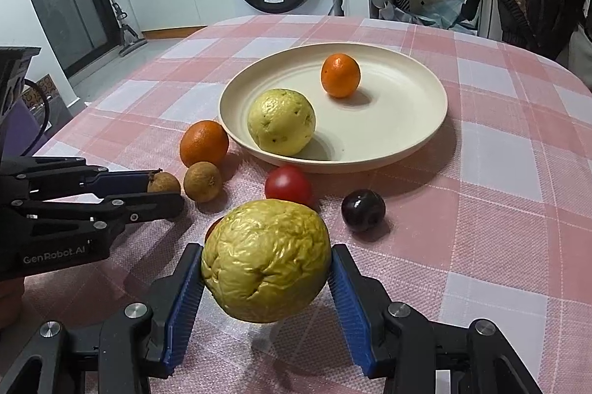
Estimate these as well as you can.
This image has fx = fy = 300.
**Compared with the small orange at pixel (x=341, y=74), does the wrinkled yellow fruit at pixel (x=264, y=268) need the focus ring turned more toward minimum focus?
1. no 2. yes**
2

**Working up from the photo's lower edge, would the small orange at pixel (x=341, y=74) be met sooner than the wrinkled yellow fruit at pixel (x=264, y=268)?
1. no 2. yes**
1

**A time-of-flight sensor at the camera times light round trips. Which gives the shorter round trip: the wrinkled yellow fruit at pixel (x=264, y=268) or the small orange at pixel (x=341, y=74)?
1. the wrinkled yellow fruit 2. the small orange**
1

